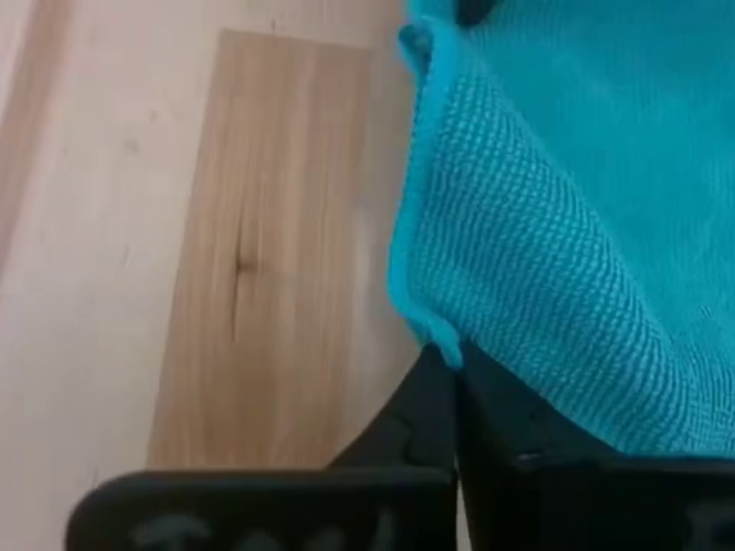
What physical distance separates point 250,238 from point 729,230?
11.9cm

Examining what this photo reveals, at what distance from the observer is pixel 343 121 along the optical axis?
0.12 m

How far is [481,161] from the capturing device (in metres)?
0.11

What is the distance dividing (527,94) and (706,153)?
1.97 inches

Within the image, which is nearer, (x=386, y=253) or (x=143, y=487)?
(x=143, y=487)

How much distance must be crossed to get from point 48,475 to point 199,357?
3.6 centimetres

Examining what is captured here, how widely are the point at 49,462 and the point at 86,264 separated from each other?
0.04 m

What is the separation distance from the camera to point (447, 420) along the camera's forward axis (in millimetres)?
71

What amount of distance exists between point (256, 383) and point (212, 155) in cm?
5.2

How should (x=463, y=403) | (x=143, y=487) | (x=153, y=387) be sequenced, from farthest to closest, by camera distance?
1. (x=153, y=387)
2. (x=463, y=403)
3. (x=143, y=487)

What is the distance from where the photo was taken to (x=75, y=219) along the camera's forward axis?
10.9 cm

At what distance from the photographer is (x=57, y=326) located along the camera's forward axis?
4.16 inches

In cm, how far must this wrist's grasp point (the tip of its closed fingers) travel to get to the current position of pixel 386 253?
2.8

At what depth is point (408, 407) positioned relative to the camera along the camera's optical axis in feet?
0.24

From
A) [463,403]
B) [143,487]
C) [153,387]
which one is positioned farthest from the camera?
[153,387]

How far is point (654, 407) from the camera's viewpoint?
0.340ft

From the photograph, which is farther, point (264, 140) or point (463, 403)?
point (264, 140)

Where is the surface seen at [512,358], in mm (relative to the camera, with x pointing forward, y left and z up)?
(110, -33, -19)

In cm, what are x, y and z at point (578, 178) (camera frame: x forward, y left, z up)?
(12.3, -5.3, 2.5)

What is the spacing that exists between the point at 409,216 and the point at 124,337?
0.217 ft

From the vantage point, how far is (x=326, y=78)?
0.395 ft

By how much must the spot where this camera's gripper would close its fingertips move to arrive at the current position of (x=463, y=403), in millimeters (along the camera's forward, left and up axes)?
(-26, 0, -2)

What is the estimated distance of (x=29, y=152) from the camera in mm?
111

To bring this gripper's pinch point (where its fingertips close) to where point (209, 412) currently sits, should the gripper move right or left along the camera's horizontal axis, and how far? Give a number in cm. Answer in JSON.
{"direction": "left", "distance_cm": 4.9}

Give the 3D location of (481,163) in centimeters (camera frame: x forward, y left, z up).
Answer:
(10.8, -2.5, 2.5)

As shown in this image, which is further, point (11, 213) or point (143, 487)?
point (11, 213)
